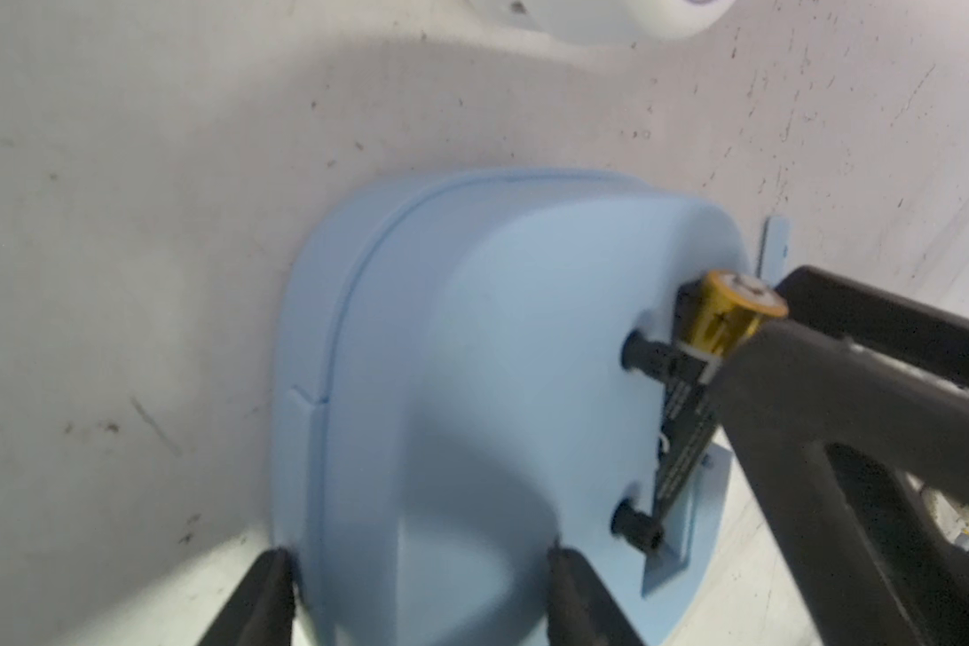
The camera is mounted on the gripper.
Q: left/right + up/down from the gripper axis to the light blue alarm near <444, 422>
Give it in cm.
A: 0.2 cm right; 3.4 cm up
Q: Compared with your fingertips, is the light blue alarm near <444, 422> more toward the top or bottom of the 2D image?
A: top
